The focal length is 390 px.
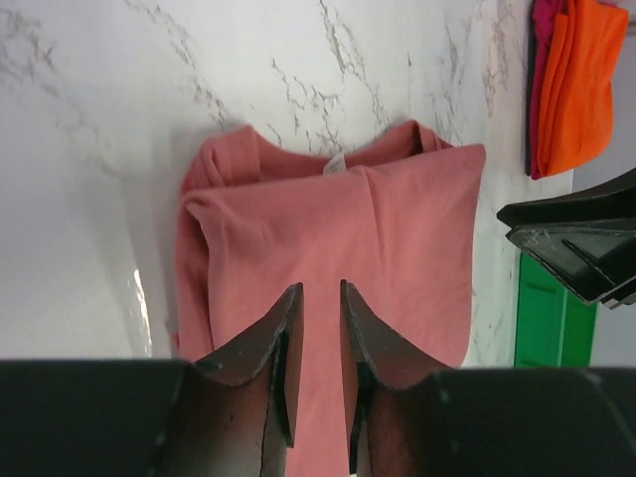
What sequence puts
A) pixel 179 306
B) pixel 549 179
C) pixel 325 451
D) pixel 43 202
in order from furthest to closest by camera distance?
pixel 549 179 > pixel 325 451 > pixel 179 306 > pixel 43 202

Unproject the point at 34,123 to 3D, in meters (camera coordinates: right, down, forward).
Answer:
(-0.104, -0.042, 0.139)

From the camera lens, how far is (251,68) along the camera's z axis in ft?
0.651

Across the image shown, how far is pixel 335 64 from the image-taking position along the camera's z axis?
23.9cm

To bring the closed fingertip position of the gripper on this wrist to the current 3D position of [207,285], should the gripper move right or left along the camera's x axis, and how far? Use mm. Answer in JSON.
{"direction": "left", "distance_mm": 49}

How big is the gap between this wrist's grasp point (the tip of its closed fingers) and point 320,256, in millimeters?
49

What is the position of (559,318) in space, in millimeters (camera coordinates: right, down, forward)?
(315, 104, 514)

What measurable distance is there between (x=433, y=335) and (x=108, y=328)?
240 mm

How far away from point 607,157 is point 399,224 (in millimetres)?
655

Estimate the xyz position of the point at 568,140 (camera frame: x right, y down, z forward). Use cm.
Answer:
(29.4, -11.9, 46.2)

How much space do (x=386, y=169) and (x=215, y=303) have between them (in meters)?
0.137

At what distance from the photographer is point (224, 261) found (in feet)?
0.522

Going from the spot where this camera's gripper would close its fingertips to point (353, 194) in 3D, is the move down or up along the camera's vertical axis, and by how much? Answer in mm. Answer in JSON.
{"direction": "up", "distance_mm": 43}

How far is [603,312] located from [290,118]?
81.6cm

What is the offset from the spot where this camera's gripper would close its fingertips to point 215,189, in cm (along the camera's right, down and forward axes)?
(-4.4, -4.0, 1.3)

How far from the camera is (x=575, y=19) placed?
0.414m

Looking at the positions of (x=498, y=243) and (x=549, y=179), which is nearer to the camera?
(x=498, y=243)

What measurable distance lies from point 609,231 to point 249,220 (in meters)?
0.250

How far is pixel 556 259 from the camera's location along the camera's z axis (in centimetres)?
28.8

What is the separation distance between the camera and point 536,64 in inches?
17.52

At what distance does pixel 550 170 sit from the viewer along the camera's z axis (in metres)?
0.469

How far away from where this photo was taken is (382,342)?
0.089m

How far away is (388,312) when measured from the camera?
0.843 ft

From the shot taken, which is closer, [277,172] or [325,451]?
[277,172]

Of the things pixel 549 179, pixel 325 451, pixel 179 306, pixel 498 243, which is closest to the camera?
pixel 179 306

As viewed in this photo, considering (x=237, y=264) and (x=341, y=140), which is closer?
(x=237, y=264)

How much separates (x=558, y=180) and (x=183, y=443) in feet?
2.346
